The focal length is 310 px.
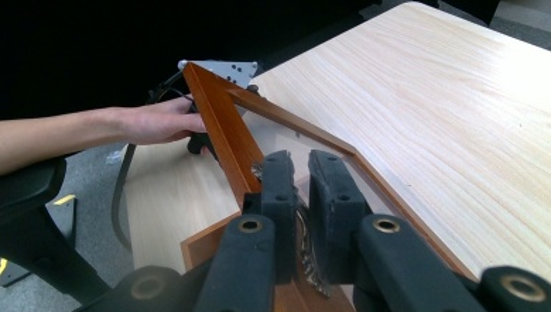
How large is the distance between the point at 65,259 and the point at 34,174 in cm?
17.2

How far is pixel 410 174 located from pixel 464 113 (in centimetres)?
11.5

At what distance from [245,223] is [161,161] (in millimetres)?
433

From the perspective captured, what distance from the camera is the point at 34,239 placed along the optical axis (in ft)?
1.365

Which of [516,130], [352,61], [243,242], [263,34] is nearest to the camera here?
[243,242]

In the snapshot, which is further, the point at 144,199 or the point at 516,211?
the point at 144,199

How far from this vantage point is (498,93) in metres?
0.387

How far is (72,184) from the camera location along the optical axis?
1552 millimetres

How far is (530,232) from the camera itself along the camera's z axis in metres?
0.278

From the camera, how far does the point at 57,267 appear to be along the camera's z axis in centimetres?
46.3

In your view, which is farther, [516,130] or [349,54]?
[349,54]

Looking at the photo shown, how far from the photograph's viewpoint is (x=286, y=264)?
0.273ft

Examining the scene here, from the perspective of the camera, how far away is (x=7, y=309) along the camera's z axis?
1.148 metres

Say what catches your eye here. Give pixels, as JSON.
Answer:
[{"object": "lid", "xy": [216, 123]}]

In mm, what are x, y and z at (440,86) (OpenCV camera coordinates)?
(225, -95, 421)

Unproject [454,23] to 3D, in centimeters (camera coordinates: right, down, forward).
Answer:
(29.3, -21.8, 50.5)

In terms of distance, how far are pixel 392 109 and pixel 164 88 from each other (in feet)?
0.981

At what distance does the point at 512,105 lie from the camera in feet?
1.218
